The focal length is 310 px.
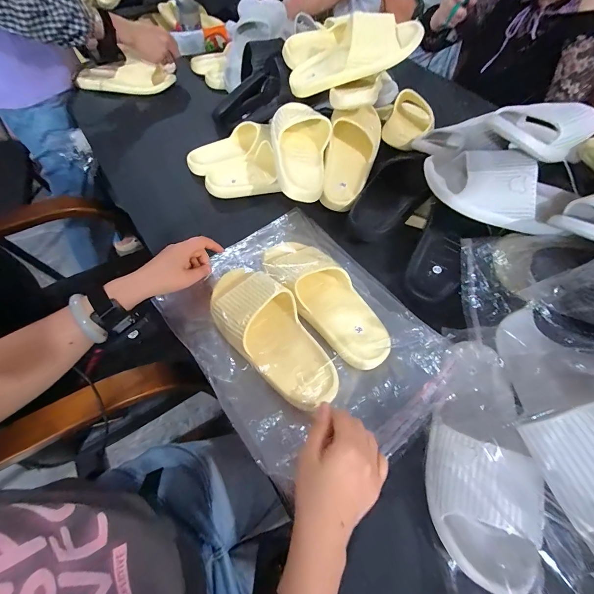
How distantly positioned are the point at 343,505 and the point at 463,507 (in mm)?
139

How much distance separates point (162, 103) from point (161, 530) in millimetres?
926

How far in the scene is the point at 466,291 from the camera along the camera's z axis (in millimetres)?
419

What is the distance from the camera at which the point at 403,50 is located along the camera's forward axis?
21.89 inches

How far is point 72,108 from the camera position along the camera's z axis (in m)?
0.753

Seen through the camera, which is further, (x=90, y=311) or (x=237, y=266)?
(x=237, y=266)

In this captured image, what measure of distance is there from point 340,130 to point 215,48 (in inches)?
26.59

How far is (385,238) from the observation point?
52.4cm

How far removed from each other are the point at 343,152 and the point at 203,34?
730mm

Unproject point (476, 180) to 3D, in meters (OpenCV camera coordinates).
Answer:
(0.264, -0.171, 0.451)

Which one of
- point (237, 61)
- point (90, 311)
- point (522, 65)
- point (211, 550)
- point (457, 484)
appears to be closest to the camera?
point (457, 484)

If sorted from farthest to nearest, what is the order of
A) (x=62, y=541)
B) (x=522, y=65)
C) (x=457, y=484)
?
(x=522, y=65), (x=457, y=484), (x=62, y=541)

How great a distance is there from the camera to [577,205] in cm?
41.6

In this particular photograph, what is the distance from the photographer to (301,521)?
0.914 feet

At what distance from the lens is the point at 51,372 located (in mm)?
363

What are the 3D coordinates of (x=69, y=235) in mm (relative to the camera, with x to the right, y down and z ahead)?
(-1092, -293, 1473)

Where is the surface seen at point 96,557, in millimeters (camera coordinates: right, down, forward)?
(-179, 233, 274)

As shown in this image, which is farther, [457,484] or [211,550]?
[211,550]

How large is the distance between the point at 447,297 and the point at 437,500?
0.283 m

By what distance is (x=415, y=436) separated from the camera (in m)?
0.385

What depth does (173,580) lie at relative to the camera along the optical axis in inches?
13.58

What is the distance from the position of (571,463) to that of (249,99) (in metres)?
0.838

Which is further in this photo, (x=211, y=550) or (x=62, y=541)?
(x=211, y=550)
